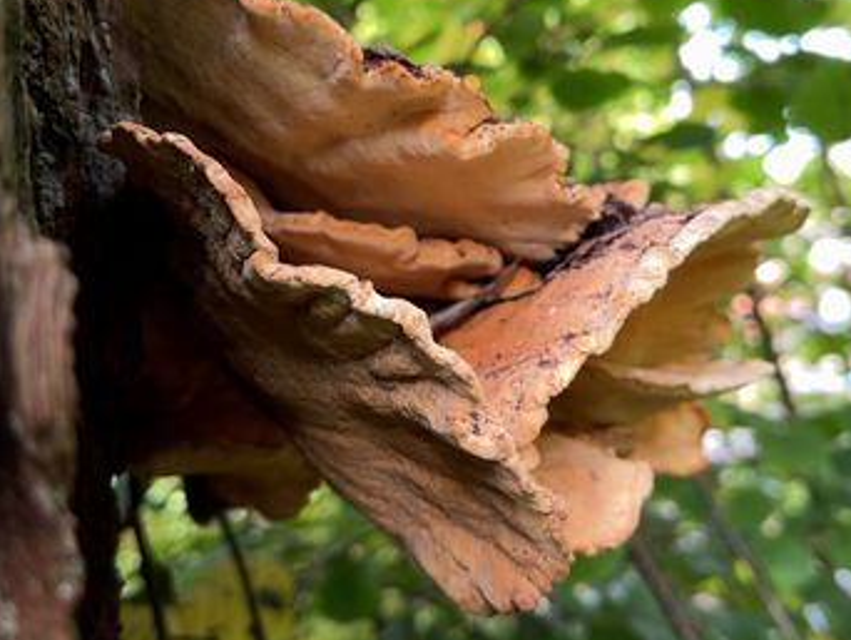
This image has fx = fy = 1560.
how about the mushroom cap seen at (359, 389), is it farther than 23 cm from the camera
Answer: yes
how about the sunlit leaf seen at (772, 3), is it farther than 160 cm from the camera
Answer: no
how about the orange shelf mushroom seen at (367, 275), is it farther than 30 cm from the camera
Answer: yes
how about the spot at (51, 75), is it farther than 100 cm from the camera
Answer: no
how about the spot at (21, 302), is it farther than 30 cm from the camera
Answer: yes
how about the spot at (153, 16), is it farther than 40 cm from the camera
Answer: yes
